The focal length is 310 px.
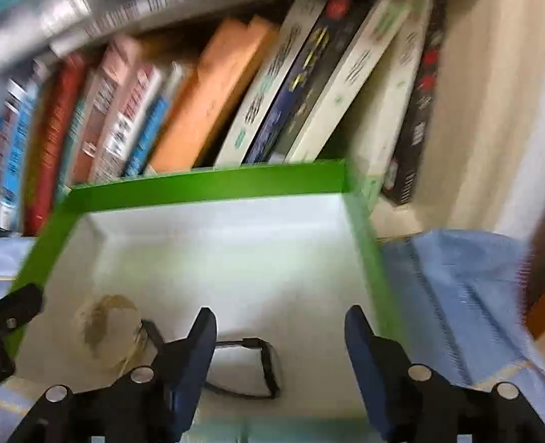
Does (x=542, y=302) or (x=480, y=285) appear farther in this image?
(x=542, y=302)

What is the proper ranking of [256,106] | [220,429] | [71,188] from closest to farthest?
1. [220,429]
2. [256,106]
3. [71,188]

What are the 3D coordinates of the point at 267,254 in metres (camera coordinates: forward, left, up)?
(0.288, 0.004, -0.031)

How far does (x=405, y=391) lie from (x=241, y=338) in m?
0.173

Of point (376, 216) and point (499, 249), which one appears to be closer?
point (499, 249)

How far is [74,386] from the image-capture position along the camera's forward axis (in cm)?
18.9

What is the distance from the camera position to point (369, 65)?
0.197 meters

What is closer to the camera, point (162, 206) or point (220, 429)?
point (220, 429)

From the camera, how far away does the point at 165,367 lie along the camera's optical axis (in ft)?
0.258

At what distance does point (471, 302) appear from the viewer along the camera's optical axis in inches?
8.58

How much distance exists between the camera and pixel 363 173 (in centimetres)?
28.4

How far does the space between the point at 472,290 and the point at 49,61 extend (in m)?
0.387

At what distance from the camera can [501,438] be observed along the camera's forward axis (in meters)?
0.043

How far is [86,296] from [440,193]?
351 mm

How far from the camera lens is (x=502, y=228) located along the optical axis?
0.210 metres

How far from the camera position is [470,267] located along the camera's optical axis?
0.702 ft

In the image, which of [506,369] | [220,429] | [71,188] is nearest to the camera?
[220,429]

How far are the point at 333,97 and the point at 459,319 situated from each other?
8.09 inches

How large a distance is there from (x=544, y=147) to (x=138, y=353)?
0.346 m

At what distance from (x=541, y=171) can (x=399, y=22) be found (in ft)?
0.522

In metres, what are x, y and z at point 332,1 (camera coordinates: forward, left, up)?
(0.185, -0.042, 0.163)

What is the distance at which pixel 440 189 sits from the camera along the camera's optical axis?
0.841 feet

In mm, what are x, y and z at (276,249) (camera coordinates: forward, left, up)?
(292, -4, -26)
